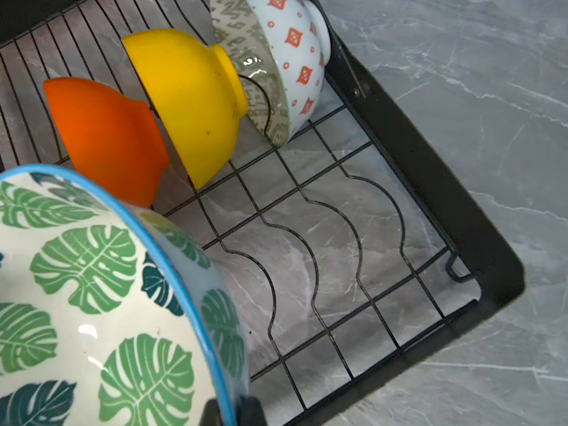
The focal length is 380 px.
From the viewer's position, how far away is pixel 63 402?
0.143m

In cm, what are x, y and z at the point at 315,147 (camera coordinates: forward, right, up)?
(32.5, 2.4, 5.2)

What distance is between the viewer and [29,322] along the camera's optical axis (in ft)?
0.458

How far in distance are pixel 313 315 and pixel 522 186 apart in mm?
186

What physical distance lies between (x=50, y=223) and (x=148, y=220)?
0.204 feet

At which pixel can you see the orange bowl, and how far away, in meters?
(110, 133), 0.213 meters

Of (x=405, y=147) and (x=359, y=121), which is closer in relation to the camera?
(x=405, y=147)

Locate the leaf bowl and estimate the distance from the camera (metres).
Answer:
(86, 341), 0.152 metres

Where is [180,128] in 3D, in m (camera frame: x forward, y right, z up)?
(0.218, -0.063, 0.047)

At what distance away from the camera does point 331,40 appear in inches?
10.65

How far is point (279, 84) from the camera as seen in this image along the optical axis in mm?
230

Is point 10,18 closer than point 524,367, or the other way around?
point 524,367

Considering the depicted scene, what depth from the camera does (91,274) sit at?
0.146 m

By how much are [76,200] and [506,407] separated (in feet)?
0.949

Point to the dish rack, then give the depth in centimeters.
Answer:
(482, 248), 25.1 centimeters

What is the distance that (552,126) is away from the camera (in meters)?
0.331

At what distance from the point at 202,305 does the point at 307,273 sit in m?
0.215

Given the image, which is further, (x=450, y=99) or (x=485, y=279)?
(x=450, y=99)

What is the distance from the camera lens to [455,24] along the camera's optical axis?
0.363 metres

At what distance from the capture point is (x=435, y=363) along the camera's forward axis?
27.8 centimetres
